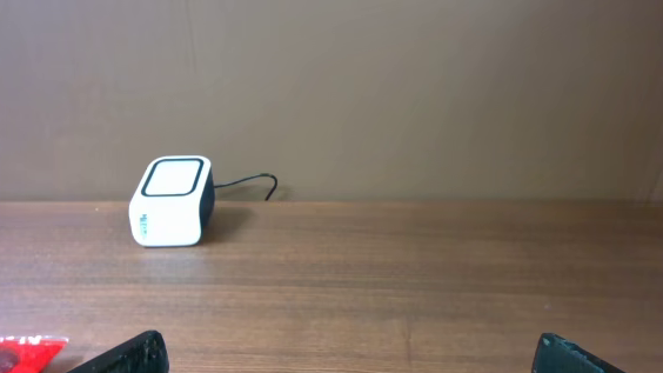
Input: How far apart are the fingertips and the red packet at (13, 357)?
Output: Roughly 34.6 cm
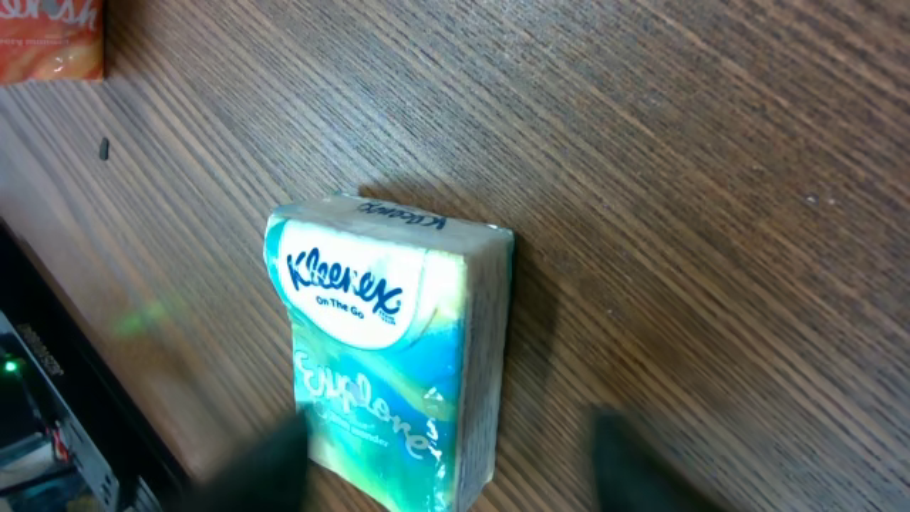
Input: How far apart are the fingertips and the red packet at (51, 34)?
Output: Roughly 17.7 cm
